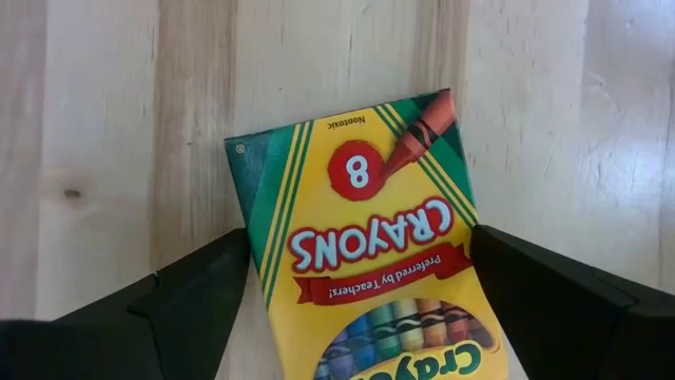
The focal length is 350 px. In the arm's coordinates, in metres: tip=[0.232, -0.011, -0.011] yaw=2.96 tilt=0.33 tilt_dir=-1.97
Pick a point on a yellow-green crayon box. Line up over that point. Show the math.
Yellow-green crayon box: at (381, 311)
Spot straight below the gripper: (369, 246)
Offset right in the picture ≈ 0.002 m
Offset up in the picture ≈ -0.017 m
Picture right, in the arm's axes = (cos(yaw), sin(yaw)) = (cos(2.96), sin(2.96)) = (-0.984, 0.181)
Picture up, in the arm's axes = (-sin(yaw), cos(yaw)) = (-0.181, -0.984)
Move = offset right × picture right + offset up × picture up = 0.002 × (-0.984, 0.181) + (-0.017) × (-0.181, -0.984) = (0.001, 0.017) m
New position = tip + move = (0.232, -0.011) + (0.001, 0.017) = (0.233, 0.006) m
Distance to move = √(0.001² + 0.017²) = 0.017 m
Lined up to begin with (within 0.02 m)? 0.017 < 0.02, so yes
